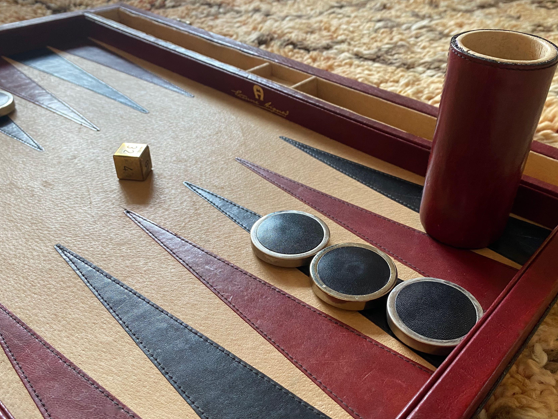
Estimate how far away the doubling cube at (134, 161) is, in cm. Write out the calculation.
Edges: (113, 161), (151, 161)
Real span ≈ 2.0 cm
Apparent span = 151 − 113 = 38 px
Focal length ≈ 560 px
Depth = focal length × real span / apparent span = 560 × 2.0 / 38 = 29.5 cm
